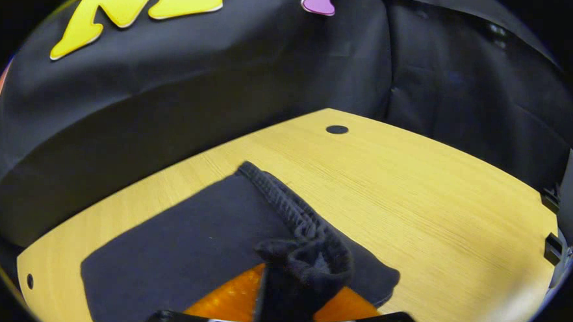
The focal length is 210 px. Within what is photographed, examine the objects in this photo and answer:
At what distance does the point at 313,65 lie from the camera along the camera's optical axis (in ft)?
1.639

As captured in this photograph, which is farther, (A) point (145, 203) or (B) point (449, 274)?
(A) point (145, 203)

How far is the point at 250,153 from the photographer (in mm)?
375

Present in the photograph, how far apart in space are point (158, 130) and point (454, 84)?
2.928 feet

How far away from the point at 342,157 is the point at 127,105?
377 mm

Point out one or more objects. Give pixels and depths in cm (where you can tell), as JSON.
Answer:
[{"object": "dark jeans", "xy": [183, 250]}, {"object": "wooden table", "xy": [436, 206], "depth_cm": 21.1}]

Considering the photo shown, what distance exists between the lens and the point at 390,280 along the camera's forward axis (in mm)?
137

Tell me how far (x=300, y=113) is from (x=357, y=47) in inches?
13.61

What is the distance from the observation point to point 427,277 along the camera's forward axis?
13.4cm

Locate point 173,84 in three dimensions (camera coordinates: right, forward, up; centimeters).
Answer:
(-19.8, 30.5, 16.0)

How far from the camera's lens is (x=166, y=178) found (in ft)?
1.095

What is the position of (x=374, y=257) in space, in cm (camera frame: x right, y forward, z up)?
(8.3, 16.3, -10.1)

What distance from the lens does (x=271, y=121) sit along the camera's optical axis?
50.2 centimetres

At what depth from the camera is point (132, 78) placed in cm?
24.8

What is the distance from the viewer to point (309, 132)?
421mm

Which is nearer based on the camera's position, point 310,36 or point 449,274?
point 449,274

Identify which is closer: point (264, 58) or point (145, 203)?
point (145, 203)

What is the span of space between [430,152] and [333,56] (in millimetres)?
411
